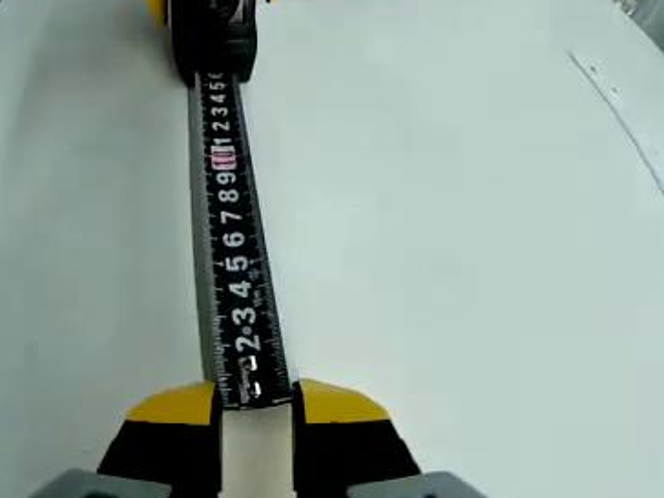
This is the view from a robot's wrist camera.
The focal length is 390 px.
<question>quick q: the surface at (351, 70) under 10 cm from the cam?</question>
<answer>No.</answer>
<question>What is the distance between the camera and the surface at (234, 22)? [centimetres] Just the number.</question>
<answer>16.3</answer>
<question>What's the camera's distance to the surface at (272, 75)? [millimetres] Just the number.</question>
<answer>207</answer>
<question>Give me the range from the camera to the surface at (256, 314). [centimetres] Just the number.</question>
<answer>13.0</answer>
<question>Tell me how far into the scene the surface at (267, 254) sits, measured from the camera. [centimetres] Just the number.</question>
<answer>14.4</answer>
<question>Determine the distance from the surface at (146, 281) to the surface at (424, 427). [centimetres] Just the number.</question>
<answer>12.5</answer>
